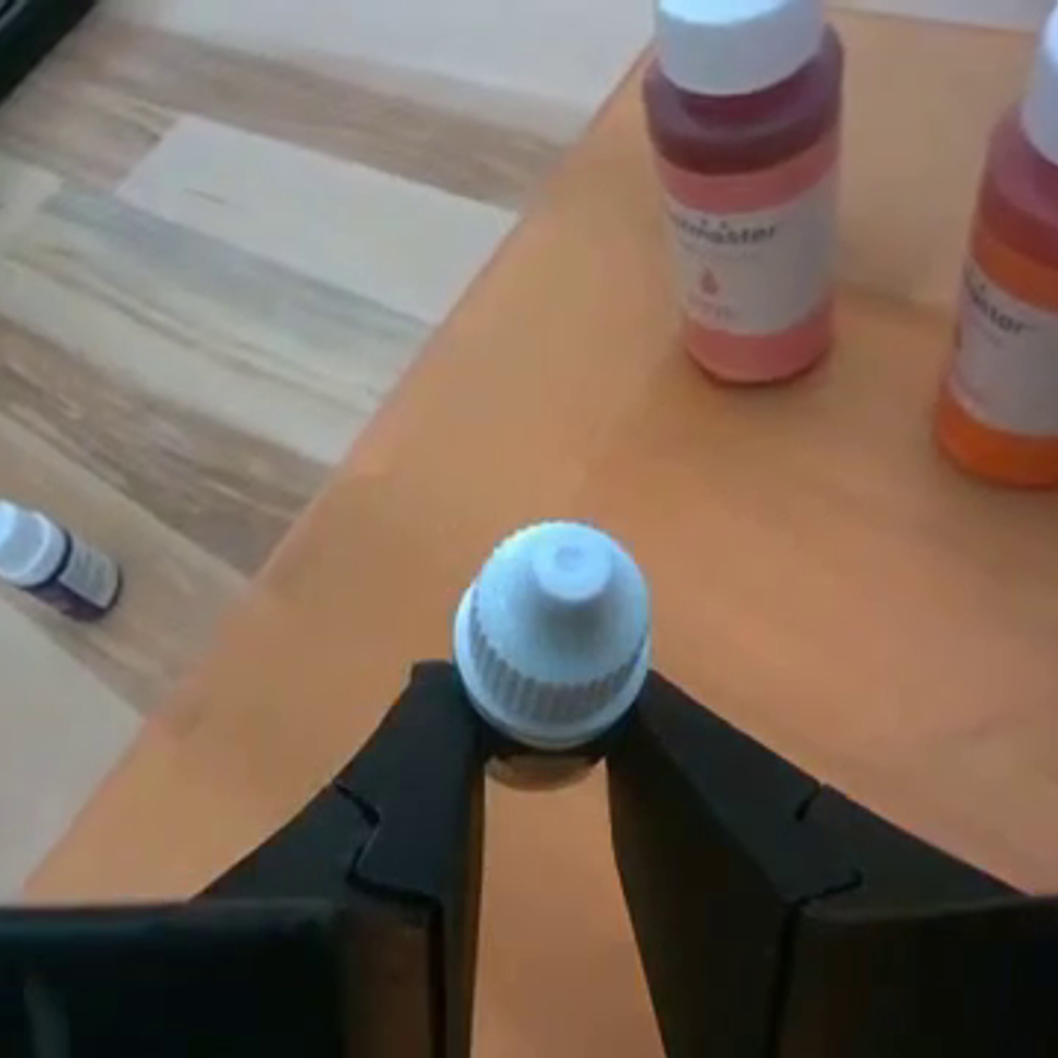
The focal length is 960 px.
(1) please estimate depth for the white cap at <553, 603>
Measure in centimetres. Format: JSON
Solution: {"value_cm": 8}
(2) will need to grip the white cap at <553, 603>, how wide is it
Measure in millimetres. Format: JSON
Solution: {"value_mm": 17}
